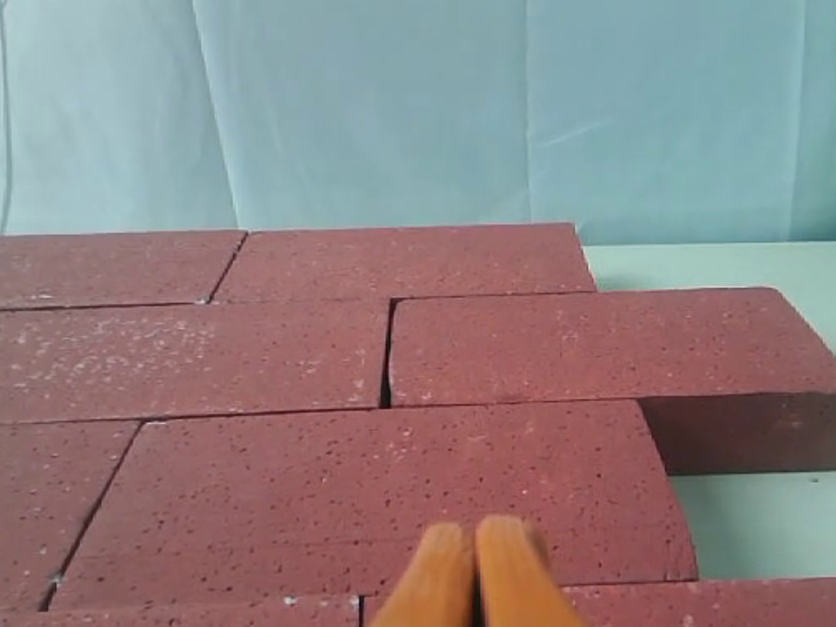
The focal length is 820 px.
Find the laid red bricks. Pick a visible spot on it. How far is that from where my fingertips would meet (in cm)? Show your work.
Where the fingertips would meet: at (479, 579), depth: about 12.0 cm
Laid red bricks: at (388, 489), depth: about 34.6 cm
Forward = object depth - fingertip depth = 34.6 - 12.0 = 22.6 cm
Right of the fingertips: about -3.9 cm
Down from the fingertips: about 2.2 cm
Distance = sqrt(forward^2 + right^2 + down^2) = sqrt(22.6^2 + (-3.9)^2 + 2.2^2) = 23.0 cm
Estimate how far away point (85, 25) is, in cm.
61.9
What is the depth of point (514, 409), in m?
0.39
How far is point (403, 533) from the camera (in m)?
0.32
